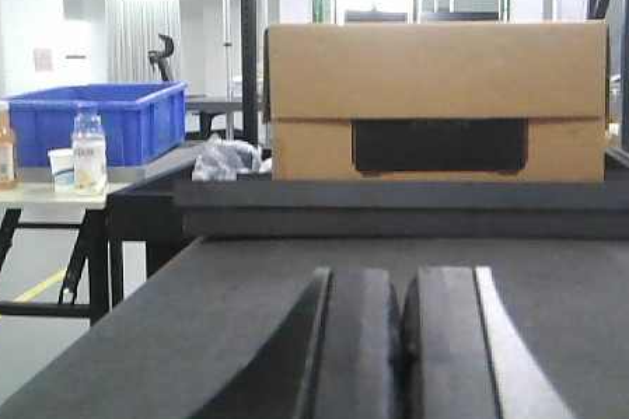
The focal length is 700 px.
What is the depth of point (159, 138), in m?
1.732
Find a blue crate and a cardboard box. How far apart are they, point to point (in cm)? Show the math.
Blue crate: pixel (142, 115), depth ~ 159.3 cm
Cardboard box: pixel (453, 91), depth ~ 94.0 cm
Gap across the image ~ 65.0 cm
Depth gap = 159.3 - 94.0 = 65.3 cm
Straight-line distance = sqrt(gap across the image**2 + depth gap**2) = sqrt(65.0**2 + 65.3**2) = 92.1 cm
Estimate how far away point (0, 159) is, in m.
1.492
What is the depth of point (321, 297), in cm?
9.9
